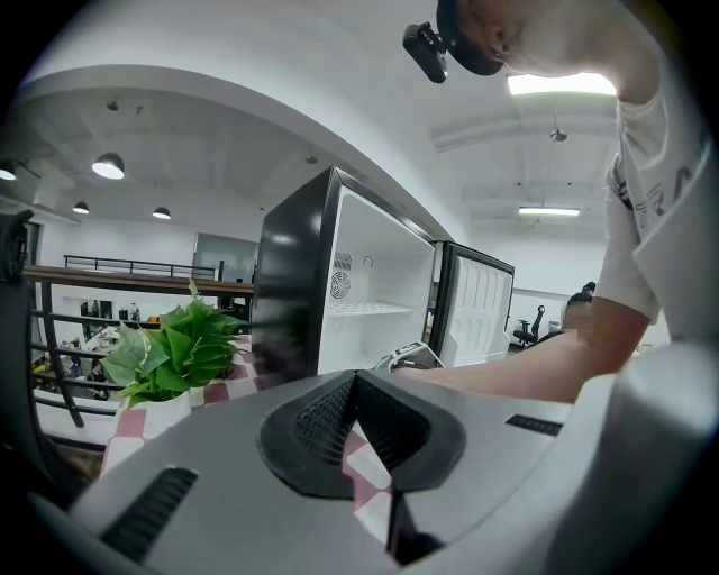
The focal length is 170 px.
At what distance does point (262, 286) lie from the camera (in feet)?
1.243

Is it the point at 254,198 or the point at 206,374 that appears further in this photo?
the point at 254,198

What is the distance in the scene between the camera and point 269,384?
0.344 metres

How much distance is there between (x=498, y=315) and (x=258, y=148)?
3.481 metres

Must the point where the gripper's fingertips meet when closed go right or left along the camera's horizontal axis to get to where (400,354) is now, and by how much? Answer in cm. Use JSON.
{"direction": "right", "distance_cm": 7.5}

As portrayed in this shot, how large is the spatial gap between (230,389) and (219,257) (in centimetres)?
494.4

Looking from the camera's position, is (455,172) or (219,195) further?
(219,195)

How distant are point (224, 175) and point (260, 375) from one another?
163.66 inches

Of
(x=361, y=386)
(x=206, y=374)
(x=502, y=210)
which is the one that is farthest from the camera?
(x=502, y=210)

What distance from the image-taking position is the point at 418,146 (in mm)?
1812

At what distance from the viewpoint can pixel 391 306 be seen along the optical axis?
1.733ft

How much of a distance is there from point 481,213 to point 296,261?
504.5cm

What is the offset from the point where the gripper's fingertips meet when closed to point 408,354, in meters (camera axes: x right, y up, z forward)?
(0.087, -0.065, 0.174)

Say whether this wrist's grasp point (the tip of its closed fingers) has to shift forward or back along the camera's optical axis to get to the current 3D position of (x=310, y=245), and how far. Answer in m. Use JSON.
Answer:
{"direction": "forward", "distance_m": 0.116}

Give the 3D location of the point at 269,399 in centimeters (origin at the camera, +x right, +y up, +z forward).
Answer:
(-4.1, -5.3, 6.7)

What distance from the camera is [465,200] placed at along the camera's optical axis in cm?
328.1

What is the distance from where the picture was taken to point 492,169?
217.6 centimetres

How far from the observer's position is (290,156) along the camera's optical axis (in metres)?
2.282

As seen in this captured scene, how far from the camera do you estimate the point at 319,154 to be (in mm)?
2224

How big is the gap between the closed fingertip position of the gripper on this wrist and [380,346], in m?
0.503

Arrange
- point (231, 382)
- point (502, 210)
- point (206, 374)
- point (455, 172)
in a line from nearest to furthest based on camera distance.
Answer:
1. point (206, 374)
2. point (231, 382)
3. point (455, 172)
4. point (502, 210)

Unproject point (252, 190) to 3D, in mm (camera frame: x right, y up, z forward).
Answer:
(-2373, 2273, 3255)

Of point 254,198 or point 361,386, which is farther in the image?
point 254,198

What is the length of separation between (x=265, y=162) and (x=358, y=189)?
3.387 meters

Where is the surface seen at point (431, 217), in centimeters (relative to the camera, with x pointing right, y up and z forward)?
(110.5, 102.4, 221.3)

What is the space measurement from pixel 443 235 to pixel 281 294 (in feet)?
10.700

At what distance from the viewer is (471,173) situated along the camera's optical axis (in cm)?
248.6
